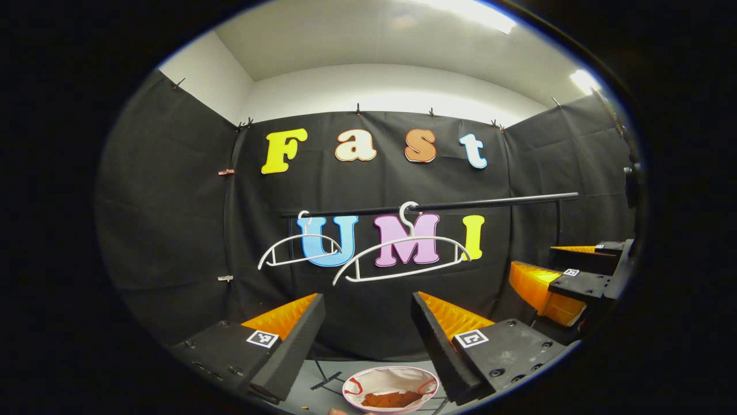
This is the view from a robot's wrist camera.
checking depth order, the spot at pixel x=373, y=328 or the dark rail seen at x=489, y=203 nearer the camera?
The dark rail seen at x=489, y=203.
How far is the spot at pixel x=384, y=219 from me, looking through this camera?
~95.9 cm.
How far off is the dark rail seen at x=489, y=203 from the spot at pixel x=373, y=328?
~98.8 cm.
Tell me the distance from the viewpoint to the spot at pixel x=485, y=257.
~96.0 cm.
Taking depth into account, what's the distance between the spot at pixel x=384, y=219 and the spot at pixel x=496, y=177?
~86.8 cm.
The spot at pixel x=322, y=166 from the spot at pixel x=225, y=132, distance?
~78.3 cm.
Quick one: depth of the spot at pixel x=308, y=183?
~98.8 cm.
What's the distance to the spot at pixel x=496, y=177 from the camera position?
~103.5 cm.
